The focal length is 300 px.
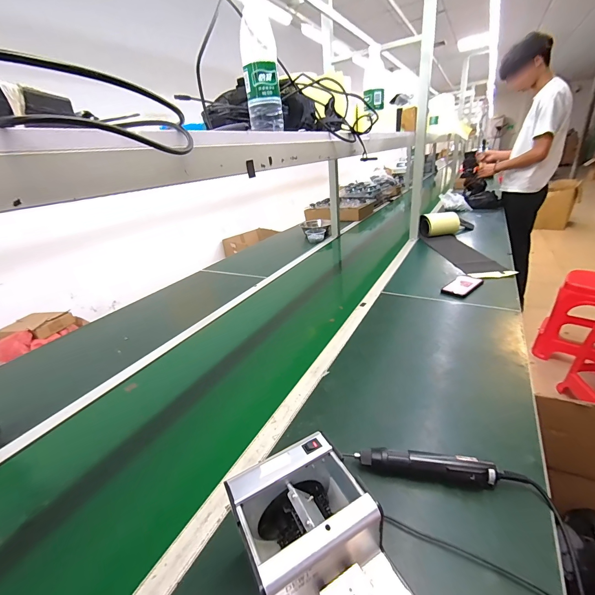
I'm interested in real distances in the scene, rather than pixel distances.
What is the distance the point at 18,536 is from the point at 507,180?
2.757 meters

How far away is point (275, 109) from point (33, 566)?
109.7 cm

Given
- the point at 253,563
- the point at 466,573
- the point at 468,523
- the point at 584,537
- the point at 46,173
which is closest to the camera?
the point at 46,173

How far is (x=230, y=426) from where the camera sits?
3.396 feet

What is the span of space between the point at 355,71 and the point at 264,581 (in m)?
1.837

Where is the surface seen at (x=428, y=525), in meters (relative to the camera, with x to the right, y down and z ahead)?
(0.184, 0.320, 0.427)

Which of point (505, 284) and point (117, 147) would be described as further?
point (505, 284)

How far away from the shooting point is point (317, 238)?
5.558 feet

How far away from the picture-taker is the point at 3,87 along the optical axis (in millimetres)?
235

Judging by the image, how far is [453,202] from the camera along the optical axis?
6.874 feet

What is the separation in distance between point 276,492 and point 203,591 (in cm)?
15.9

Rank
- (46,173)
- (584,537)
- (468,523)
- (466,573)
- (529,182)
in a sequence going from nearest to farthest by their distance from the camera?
(46,173) → (466,573) → (468,523) → (584,537) → (529,182)

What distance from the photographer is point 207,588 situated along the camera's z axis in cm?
36.4

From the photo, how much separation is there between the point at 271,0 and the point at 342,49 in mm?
386

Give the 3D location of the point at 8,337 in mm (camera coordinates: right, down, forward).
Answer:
(-1451, 201, 1528)

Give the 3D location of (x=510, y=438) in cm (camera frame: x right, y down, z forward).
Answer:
(36.4, 24.1, 52.1)

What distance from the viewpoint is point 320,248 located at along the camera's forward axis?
1712mm

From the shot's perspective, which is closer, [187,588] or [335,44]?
[187,588]

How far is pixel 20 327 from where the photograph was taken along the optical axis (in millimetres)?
1616

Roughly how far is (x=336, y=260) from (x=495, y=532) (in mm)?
1520

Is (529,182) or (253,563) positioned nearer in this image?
(253,563)

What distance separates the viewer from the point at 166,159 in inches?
13.08

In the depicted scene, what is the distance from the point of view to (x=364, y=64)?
4.717 feet
